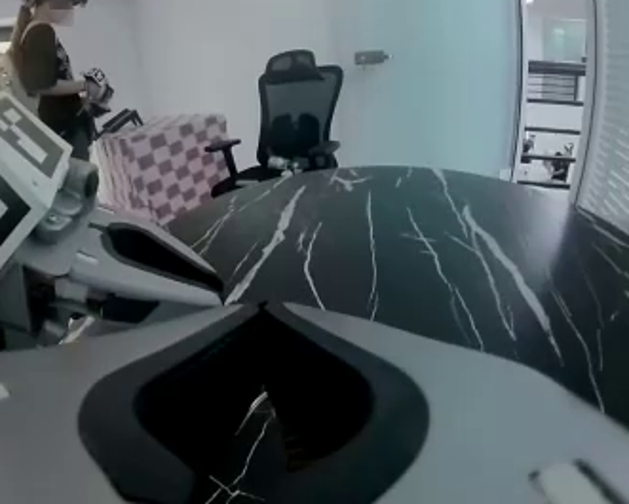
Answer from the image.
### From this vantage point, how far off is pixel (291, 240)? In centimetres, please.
Pixel (291, 240) sits about 44.4cm away.

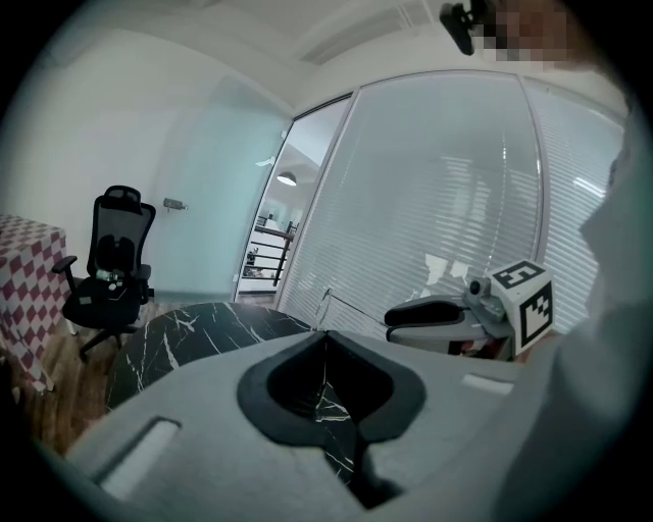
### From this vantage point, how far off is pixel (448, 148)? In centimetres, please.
Pixel (448, 148) sits about 48.3cm away.

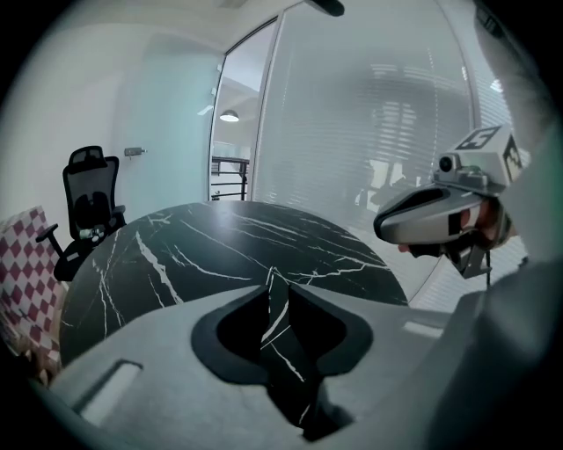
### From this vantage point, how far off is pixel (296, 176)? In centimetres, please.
Pixel (296, 176) sits about 68.5cm away.

